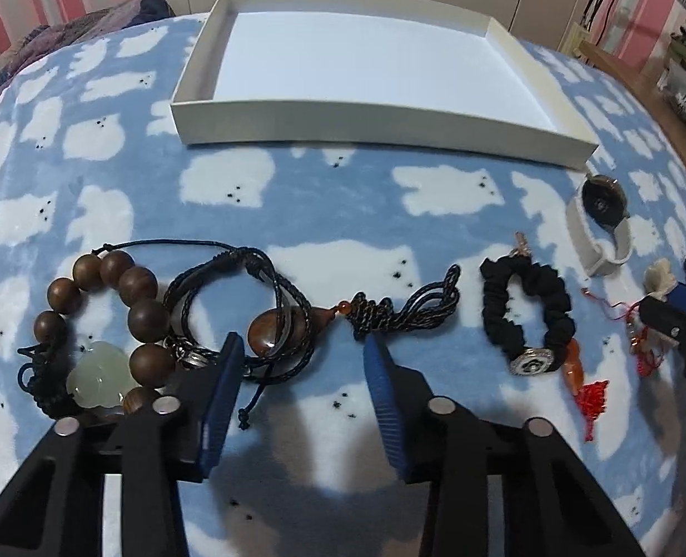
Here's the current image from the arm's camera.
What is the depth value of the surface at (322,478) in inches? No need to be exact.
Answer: 6 in
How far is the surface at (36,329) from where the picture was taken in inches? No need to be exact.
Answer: 5 in
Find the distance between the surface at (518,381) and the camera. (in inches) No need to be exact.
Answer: 7 in
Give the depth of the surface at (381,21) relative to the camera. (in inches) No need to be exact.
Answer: 13 in
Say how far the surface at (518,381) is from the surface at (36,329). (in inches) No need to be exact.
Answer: 11 in
